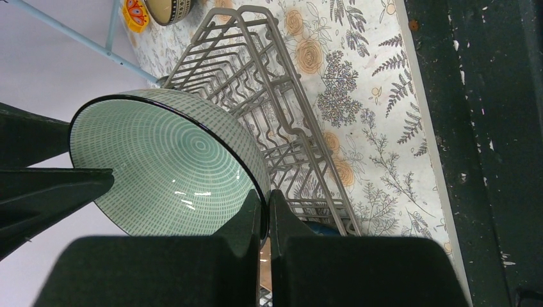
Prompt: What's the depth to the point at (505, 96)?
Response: Roughly 7.8 inches.

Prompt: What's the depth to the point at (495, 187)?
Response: Roughly 8.9 inches.

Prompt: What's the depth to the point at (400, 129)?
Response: Roughly 10.6 inches.

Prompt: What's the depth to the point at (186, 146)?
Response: Roughly 6.8 inches.

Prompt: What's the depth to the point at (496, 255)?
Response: Roughly 9.8 inches.

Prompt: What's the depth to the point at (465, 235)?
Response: Roughly 10.4 inches.

